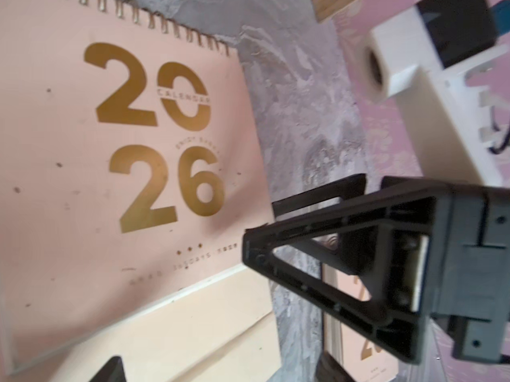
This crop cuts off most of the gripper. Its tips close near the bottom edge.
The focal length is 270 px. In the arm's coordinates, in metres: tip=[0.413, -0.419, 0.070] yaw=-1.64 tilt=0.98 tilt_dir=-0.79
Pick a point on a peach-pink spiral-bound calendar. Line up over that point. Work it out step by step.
Peach-pink spiral-bound calendar: at (116, 181)
Spot straight below the gripper: (154, 344)
Gap right in the image: about -0.028 m
Gap up in the image: about 0.066 m
Image right, in the arm's axes = (cos(yaw), sin(yaw)) = (cos(-1.64), sin(-1.64)) = (-0.069, -0.998)
Image up, in the arm's axes = (-sin(yaw), cos(yaw)) = (0.998, -0.069)
Move = gap right * image right + gap up * image up = -0.028 * (-0.069, -0.998) + 0.066 * (0.998, -0.069) = (0.068, 0.023) m
New position = tip + move = (0.413, -0.419) + (0.068, 0.023) = (0.481, -0.396) m
Distance to move = sqrt(0.068^2 + 0.023^2) = 0.072 m
Lined up to begin with (within 0.02 m)? 0.072 >= 0.02, so no
